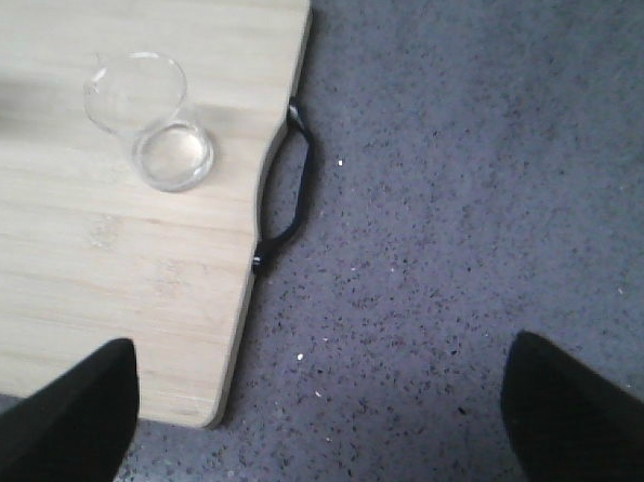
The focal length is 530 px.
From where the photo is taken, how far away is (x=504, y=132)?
326 millimetres

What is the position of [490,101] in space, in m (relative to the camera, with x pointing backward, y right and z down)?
(-0.336, 0.108, -0.089)

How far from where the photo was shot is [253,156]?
1.012 ft

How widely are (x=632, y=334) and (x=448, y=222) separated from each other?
0.109m

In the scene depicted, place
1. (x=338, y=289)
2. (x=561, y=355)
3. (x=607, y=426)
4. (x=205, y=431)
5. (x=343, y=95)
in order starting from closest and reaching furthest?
(x=607, y=426) < (x=561, y=355) < (x=205, y=431) < (x=338, y=289) < (x=343, y=95)

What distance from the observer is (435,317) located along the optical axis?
0.927 ft

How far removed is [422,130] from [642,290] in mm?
151

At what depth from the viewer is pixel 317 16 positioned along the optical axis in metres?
0.372

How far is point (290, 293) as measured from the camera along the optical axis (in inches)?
11.51

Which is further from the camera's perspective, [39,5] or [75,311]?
[39,5]

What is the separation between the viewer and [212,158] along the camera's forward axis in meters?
0.309

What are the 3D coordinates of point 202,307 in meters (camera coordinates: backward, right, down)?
(-0.274, -0.061, 0.034)

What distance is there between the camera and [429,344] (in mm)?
277

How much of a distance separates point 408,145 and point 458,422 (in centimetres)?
16.2

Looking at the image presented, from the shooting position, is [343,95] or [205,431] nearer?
[205,431]

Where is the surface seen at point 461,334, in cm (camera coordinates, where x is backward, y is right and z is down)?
(-27.8, 7.3, 4.9)

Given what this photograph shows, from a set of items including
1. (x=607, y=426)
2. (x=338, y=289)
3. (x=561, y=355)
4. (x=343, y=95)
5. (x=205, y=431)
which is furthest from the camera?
(x=343, y=95)

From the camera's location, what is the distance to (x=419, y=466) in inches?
10.03

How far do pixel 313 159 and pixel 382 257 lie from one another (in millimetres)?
74

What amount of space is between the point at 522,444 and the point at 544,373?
2.0 centimetres

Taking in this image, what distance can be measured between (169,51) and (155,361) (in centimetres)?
20.0

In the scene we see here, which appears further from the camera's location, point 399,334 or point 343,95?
point 343,95

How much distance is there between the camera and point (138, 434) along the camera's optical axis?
0.870 feet
